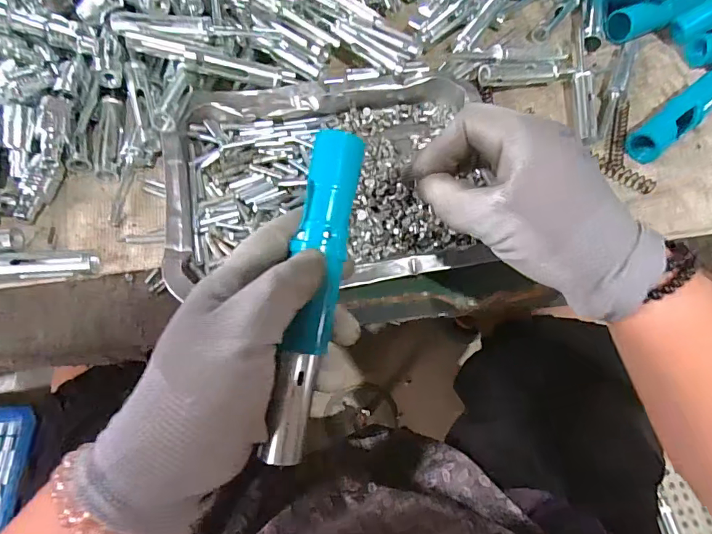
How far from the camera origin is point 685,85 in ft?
1.42

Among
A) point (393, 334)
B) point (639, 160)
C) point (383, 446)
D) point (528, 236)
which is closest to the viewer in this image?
point (528, 236)

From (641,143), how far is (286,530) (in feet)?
1.43

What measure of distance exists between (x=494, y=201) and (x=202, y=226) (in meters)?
0.20

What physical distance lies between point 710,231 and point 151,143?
0.45 m

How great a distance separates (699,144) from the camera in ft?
1.34

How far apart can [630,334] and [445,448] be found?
27.5 centimetres

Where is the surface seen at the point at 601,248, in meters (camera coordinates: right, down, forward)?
(0.123, -0.009, 0.226)

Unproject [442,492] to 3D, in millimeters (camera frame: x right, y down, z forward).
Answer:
(84, 219, 438)

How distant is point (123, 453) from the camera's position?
0.597ft

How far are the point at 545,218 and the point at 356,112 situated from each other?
0.697 ft

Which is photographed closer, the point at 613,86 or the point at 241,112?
the point at 241,112

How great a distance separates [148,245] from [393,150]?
0.667 feet

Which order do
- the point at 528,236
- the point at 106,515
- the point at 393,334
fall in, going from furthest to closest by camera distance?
the point at 393,334 > the point at 528,236 > the point at 106,515

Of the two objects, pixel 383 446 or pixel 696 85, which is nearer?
pixel 696 85

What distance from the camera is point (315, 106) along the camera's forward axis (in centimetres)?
37.5

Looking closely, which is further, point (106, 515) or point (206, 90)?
point (206, 90)

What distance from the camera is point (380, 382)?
869 mm

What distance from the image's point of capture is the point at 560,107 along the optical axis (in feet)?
1.37

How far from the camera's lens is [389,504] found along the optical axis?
390 millimetres

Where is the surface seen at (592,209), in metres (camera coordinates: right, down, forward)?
(0.119, -0.029, 0.228)

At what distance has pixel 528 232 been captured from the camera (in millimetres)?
233

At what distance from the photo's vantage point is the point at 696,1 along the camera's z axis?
1.449 ft
